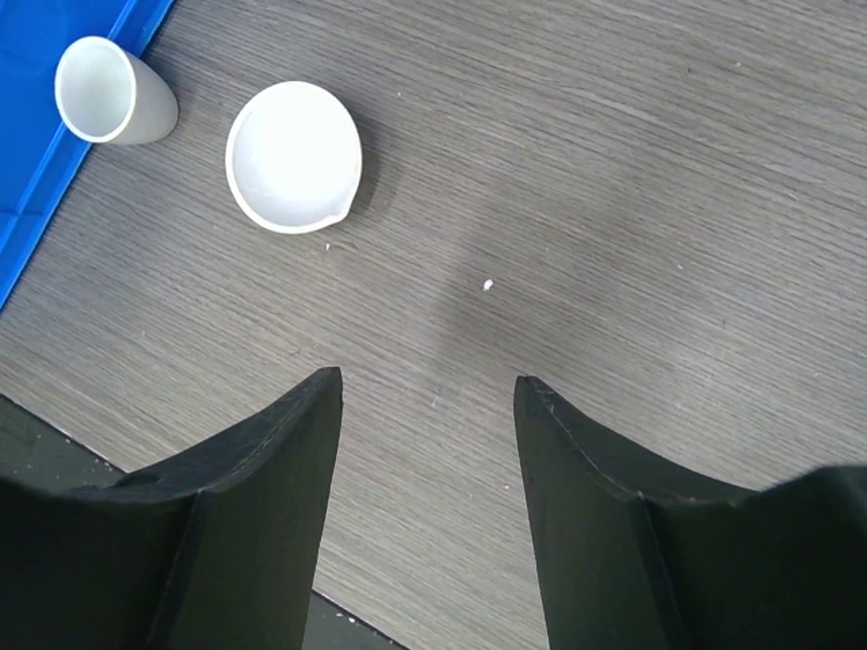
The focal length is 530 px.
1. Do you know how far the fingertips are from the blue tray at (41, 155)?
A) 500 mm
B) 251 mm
B) 251 mm
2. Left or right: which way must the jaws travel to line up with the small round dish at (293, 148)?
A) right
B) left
B) left
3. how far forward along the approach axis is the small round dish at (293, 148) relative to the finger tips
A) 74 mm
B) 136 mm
B) 136 mm
